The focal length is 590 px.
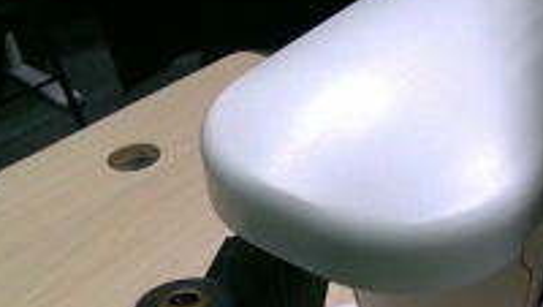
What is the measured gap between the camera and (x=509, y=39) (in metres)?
0.08

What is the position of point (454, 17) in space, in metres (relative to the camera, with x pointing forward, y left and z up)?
(0.088, -0.028, 0.021)

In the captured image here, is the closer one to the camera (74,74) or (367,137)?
(367,137)

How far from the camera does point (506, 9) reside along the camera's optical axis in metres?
0.09

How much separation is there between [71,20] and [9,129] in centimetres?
82.8

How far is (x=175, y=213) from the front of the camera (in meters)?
0.53

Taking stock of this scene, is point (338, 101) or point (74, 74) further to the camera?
point (74, 74)

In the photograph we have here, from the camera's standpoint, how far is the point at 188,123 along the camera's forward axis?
0.65 m

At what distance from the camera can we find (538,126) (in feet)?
0.23

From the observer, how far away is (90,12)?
8.300 feet

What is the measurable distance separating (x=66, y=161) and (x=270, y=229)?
568 millimetres

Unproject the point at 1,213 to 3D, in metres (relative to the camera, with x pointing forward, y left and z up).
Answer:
(0.548, 0.224, -0.052)

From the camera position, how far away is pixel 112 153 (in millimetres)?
615

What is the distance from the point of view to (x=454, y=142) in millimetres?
71

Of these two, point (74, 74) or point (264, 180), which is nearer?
point (264, 180)

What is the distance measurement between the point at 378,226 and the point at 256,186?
0.053ft

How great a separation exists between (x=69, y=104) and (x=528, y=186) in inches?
68.69

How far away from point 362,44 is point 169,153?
533 millimetres

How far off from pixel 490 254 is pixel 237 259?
0.03 m

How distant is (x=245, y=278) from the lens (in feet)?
0.27

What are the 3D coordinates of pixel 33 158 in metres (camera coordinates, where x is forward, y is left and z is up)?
(0.616, 0.222, -0.006)
